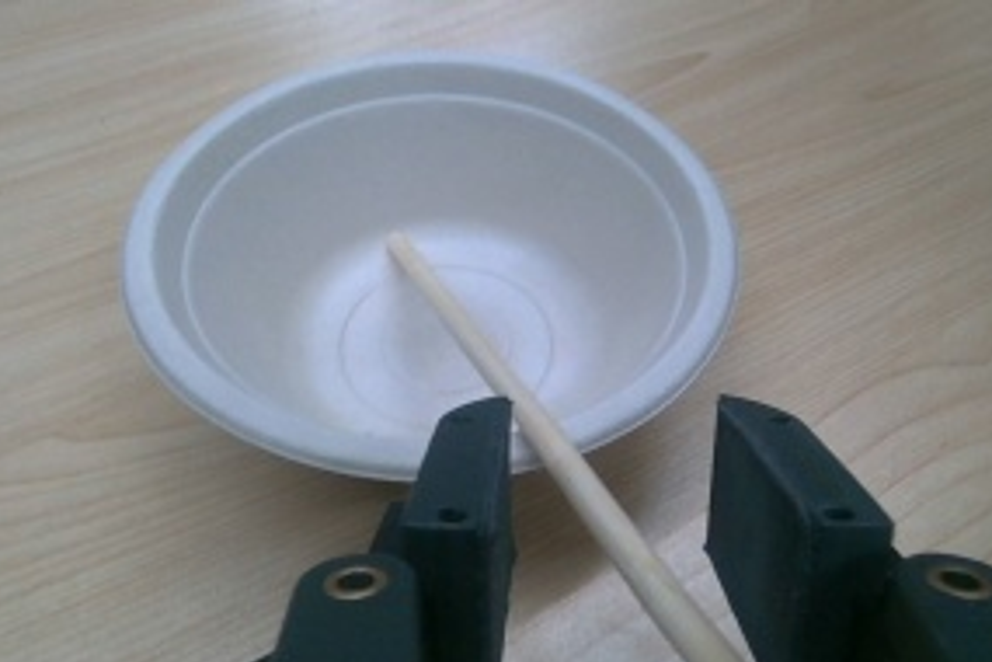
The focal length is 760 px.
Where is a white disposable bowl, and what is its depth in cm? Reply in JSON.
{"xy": [471, 151], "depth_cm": 21.1}
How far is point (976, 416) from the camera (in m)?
0.208
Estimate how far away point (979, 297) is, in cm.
23.5
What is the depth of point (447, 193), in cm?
21.5
